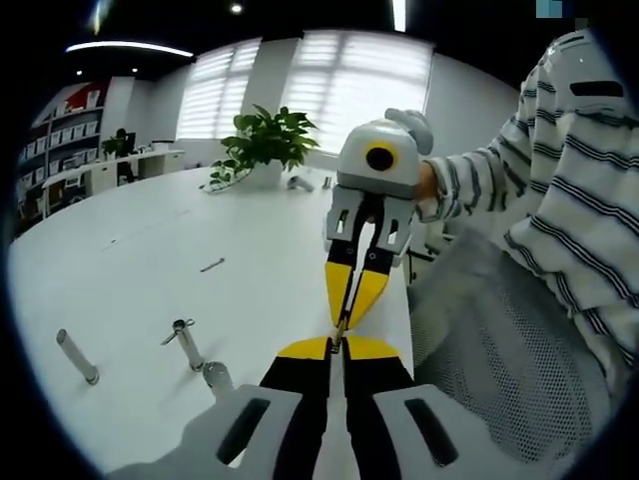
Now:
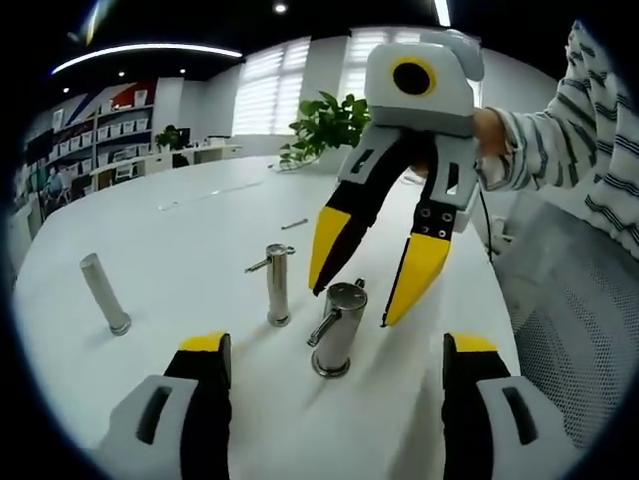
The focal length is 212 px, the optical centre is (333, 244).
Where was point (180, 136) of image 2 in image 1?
[126, 142]
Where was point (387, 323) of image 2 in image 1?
moved
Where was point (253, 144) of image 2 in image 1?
[195, 149]
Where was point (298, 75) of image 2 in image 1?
[244, 77]
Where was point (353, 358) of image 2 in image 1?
hidden
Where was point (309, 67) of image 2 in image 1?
[256, 69]
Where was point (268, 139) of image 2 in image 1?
[209, 143]
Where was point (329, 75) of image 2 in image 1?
[275, 78]
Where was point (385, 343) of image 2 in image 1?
hidden
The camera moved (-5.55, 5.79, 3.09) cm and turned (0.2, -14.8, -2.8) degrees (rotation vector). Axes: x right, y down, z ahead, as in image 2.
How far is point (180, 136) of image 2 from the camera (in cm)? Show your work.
In image 1: (126, 142)
Lens distortion: too large to triangulate
Estimated depth ≈ 238.6 cm
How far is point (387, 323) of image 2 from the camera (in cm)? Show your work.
In image 1: it moved, so can't triangulate
Estimated depth ≈ 9.1 cm
